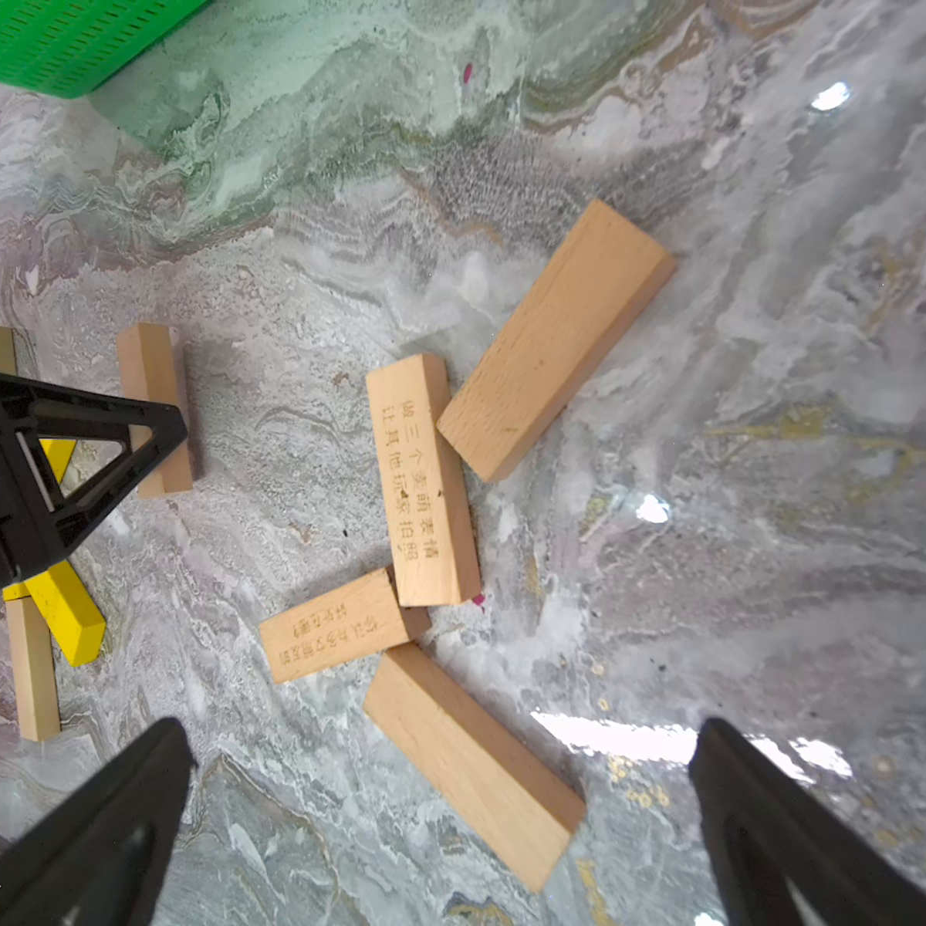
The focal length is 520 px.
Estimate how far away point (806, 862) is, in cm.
6.7
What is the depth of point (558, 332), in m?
0.141
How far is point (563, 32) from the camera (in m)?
0.152
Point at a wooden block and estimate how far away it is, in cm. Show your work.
Position in the image: (611, 268)
Opposite edges: (511, 317), (590, 375)
Apparent size = √((590 − 511)² + (375 − 317)²) = 98 px
True size ≈ 2.7 cm
Distance from the camera = focal length × true size ÷ apparent size = 520 × 2.7 ÷ 98 = 14.3 cm
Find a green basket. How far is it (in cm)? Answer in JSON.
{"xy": [50, 46], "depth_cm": 24.4}
